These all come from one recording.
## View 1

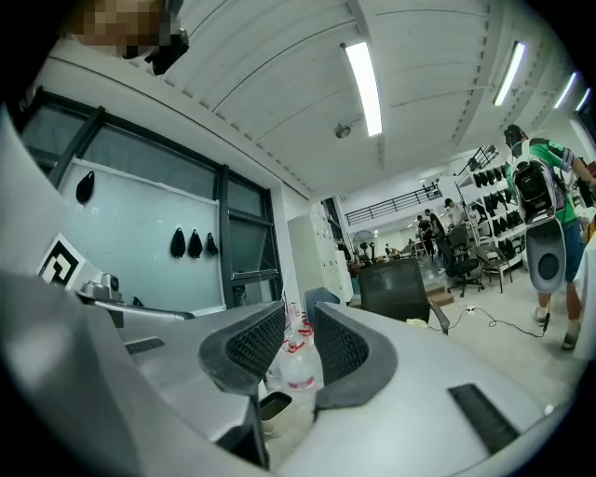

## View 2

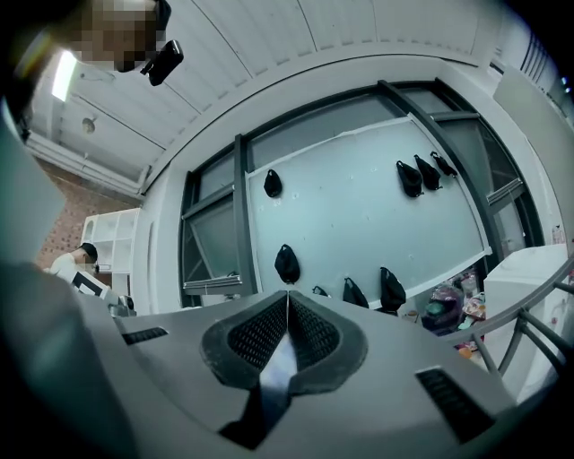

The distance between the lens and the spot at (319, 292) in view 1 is 1.50m.
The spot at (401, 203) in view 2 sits 0.70m from the camera.
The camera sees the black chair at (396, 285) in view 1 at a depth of 0.87m.
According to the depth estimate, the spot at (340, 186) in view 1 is 3.17m from the camera.
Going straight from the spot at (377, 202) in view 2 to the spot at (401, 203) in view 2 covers 0.16m.
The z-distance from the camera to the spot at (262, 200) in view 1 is 2.52m.
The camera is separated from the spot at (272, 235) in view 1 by 2.27m.
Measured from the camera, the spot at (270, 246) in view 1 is 2.23m away.
